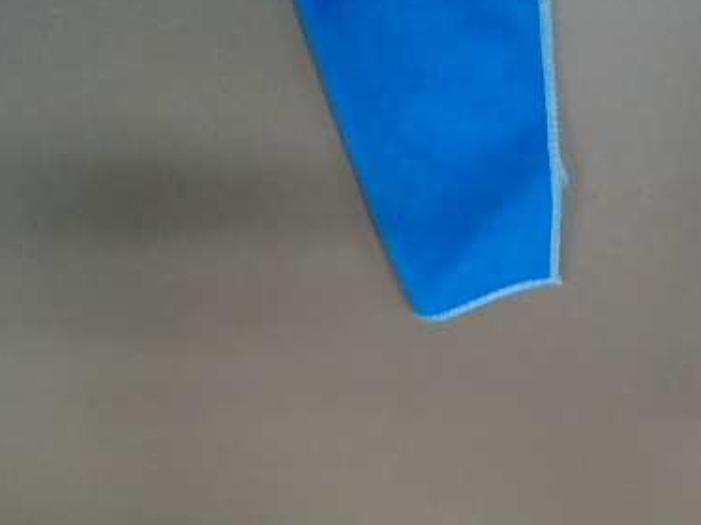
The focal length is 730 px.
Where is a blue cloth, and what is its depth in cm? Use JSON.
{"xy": [424, 8], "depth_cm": 38.2}
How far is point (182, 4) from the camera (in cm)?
37.9
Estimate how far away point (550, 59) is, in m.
0.399
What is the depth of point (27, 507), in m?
0.577
